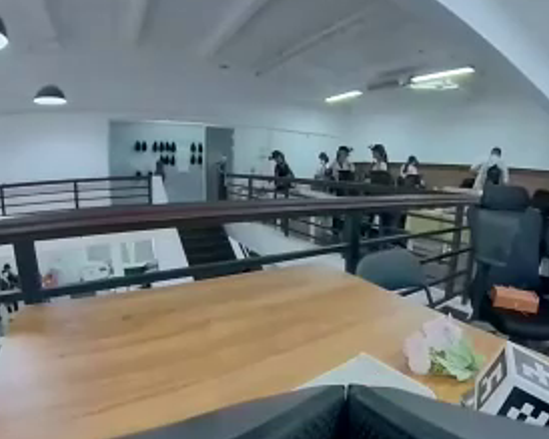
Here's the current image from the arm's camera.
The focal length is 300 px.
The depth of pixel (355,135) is 636.0 centimetres.
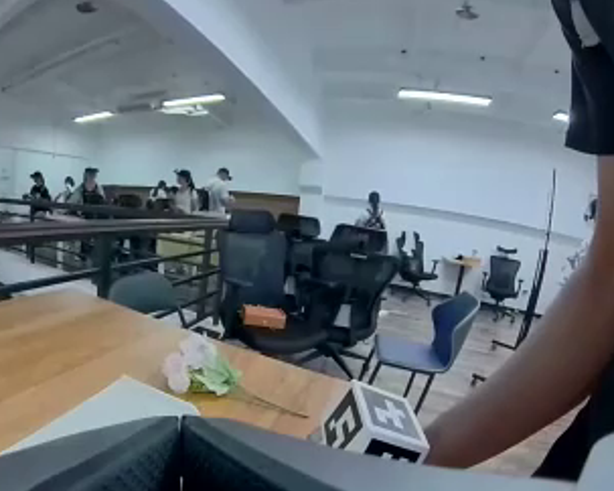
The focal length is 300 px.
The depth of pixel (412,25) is 371.0 centimetres.
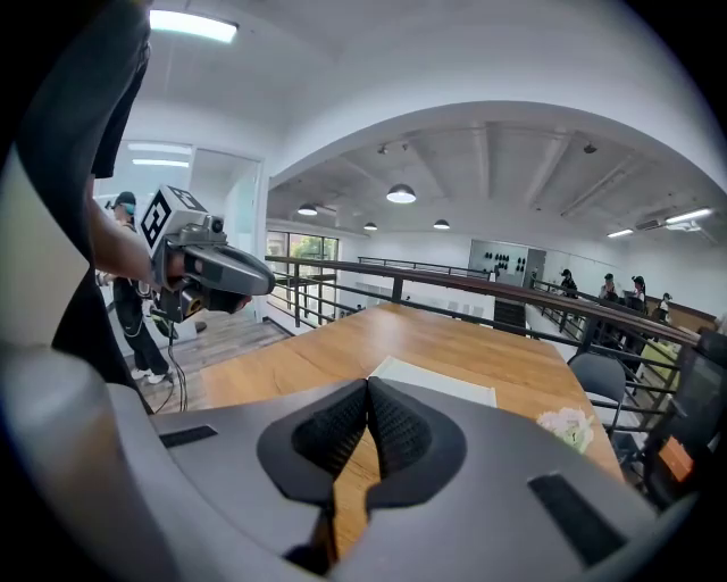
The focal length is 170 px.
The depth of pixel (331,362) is 49.5 centimetres.
